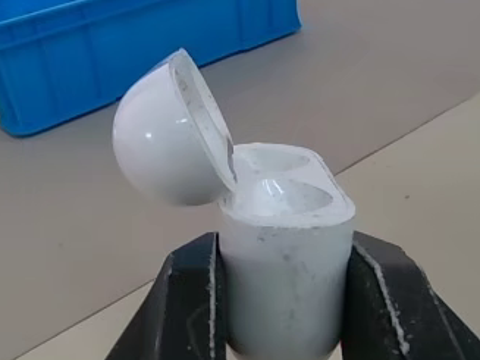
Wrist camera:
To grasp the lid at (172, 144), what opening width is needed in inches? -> 0.7 inches.
